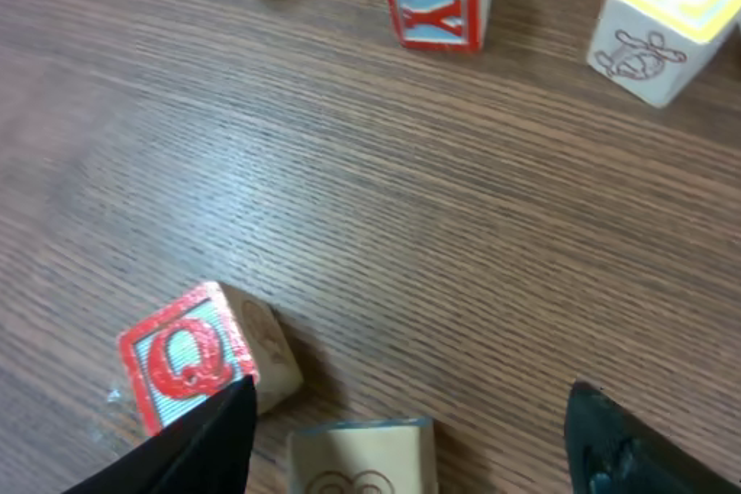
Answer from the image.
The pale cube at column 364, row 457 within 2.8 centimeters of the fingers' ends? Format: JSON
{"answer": true}
